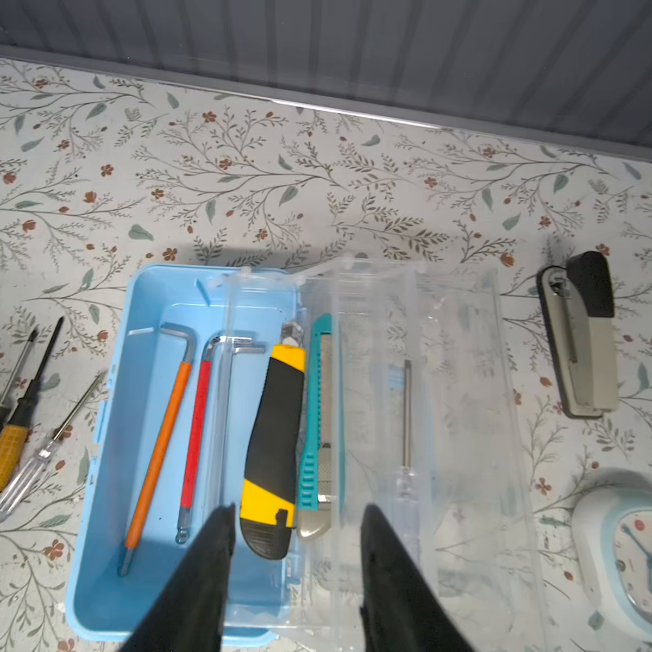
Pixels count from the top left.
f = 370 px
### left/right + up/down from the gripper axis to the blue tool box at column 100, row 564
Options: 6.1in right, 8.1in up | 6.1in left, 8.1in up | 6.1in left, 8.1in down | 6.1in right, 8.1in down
6.1in left, 8.1in down

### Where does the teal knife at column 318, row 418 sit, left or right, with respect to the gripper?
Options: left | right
right

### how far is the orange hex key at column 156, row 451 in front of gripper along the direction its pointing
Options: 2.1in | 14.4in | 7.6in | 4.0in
7.6in

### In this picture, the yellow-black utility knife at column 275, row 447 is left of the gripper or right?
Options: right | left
left

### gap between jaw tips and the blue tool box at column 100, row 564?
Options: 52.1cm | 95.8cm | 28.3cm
28.3cm

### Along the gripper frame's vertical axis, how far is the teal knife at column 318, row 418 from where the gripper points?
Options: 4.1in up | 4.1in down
4.1in down

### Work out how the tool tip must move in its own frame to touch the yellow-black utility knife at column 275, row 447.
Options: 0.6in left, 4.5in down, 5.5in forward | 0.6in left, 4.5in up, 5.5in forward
0.6in left, 4.5in down, 5.5in forward

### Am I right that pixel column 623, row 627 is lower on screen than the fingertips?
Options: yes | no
yes

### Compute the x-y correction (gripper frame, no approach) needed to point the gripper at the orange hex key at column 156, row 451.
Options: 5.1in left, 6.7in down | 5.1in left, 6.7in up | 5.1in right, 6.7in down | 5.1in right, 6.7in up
5.1in left, 6.7in down

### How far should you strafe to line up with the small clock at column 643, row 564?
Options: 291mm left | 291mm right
291mm right

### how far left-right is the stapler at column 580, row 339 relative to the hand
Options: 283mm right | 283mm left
283mm right

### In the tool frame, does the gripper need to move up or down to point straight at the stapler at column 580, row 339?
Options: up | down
down

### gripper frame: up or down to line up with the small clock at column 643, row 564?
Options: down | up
down

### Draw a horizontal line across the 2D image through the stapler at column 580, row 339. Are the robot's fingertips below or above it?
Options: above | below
below

